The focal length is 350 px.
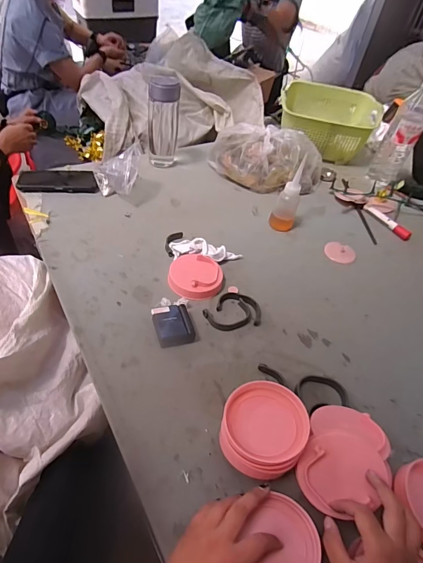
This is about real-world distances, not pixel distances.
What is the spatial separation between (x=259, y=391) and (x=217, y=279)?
246 mm

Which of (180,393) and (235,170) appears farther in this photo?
(235,170)

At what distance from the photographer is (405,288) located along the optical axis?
2.345ft

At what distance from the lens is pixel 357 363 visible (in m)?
0.564

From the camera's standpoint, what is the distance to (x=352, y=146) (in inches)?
38.34

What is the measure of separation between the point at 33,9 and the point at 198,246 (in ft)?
4.756

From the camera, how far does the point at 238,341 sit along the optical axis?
559 mm

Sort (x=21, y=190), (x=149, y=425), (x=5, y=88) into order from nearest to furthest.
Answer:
1. (x=149, y=425)
2. (x=21, y=190)
3. (x=5, y=88)

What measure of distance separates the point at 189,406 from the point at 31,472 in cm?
23.5

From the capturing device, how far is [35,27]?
4.954ft

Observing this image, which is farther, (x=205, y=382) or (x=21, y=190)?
(x=21, y=190)

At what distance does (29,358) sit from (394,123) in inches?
35.43

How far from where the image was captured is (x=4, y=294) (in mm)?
577

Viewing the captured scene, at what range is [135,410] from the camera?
17.50 inches

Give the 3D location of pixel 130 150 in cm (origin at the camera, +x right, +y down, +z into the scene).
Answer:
(-16.8, -25.6, 74.6)

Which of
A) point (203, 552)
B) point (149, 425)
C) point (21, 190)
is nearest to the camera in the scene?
point (203, 552)

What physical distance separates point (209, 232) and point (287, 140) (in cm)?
28.9

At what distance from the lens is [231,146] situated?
2.872 feet

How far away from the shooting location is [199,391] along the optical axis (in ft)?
1.576

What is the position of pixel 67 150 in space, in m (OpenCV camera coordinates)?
(-0.518, -0.452, 1.282)

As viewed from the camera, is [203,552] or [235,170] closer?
[203,552]

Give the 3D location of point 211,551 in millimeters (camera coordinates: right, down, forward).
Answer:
(1, 264, 306)

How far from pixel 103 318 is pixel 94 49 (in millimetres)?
1779
